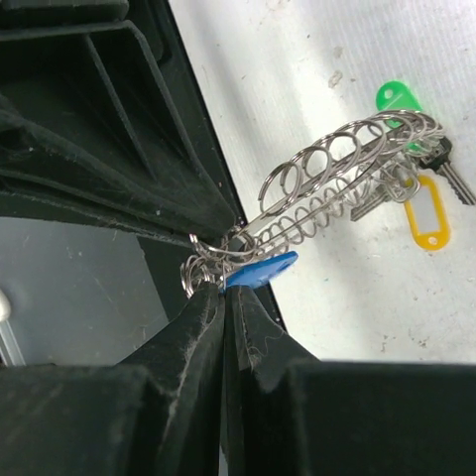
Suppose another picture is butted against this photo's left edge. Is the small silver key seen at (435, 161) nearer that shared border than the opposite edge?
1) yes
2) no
2
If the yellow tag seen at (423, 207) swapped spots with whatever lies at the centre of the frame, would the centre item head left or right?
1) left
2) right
2
